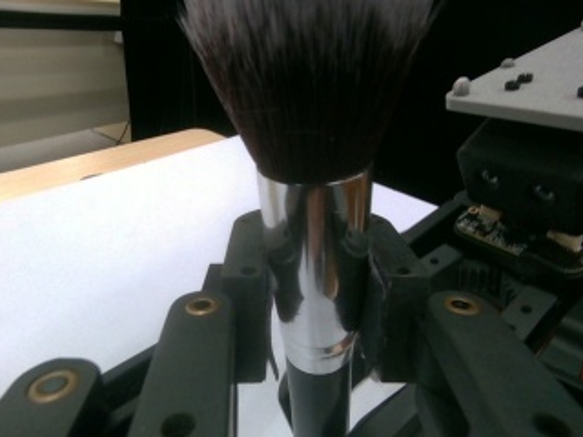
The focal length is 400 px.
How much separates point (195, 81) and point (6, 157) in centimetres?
74.7

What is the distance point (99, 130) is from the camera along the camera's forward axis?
1693 millimetres

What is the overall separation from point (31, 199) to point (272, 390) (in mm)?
295

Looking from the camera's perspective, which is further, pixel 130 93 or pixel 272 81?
pixel 130 93

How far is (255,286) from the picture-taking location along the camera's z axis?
0.076 meters

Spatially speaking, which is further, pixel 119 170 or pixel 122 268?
pixel 119 170

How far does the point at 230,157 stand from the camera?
21.04 inches

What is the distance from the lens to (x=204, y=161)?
0.509 m

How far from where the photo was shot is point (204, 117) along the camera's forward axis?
1452 millimetres

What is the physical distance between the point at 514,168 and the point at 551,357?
0.060 meters

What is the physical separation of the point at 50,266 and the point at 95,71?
1.513m

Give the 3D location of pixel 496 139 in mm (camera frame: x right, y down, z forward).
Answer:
(72, -28, 142)

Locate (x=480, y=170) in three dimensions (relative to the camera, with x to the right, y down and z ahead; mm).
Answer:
(68, -18, 147)

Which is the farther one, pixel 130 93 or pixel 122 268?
pixel 130 93

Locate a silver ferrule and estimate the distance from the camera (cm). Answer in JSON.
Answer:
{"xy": [314, 246], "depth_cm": 8.1}

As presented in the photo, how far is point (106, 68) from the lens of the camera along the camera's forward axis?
156.7 cm

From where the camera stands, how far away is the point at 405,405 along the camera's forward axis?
11.4 centimetres

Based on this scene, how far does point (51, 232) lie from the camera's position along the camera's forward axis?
0.327 meters
